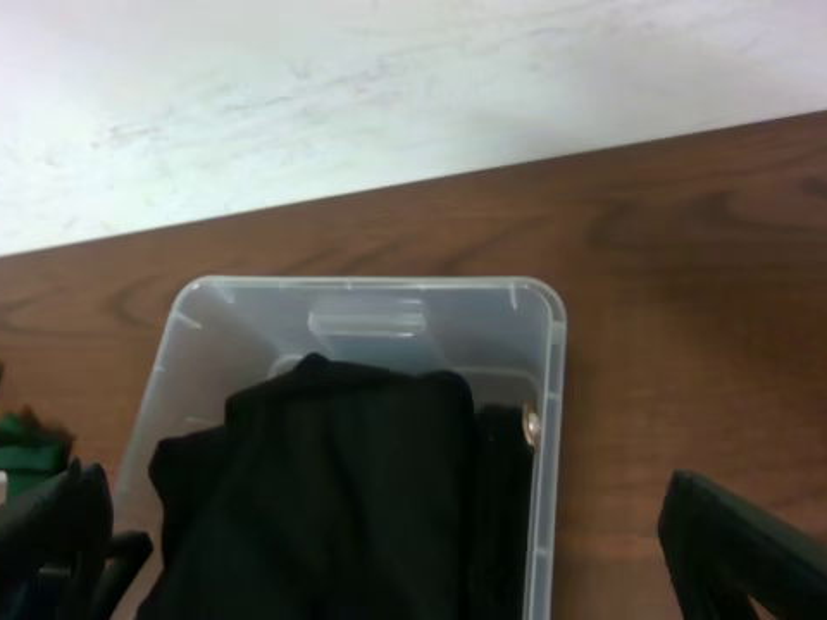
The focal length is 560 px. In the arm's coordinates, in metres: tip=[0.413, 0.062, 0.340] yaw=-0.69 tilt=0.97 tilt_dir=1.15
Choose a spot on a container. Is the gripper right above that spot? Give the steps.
Container: pixel (476, 326)
Spot straight below the gripper: (546, 573)
Error right in the image ≈ -0.033 m
Error up in the image ≈ 0.162 m
Image right, in the arm's axes = (cos(yaw), sin(yaw)) = (cos(-0.69), sin(-0.69)) = (0.771, -0.637)
Image up, in the arm's axes = (-sin(yaw), cos(yaw)) = (0.637, 0.771)
Move = error right * image right + error up * image up = -0.033 * (0.771, -0.637) + 0.162 * (0.637, 0.771) = (0.078, 0.146) m
Goal = tip + move = (0.413, 0.062) + (0.078, 0.146) = (0.491, 0.208) m
Distance to move = sqrt(0.078^2 + 0.146^2) = 0.166 m
Lined up (within 0.02 m)? 0.166 >= 0.02, so no
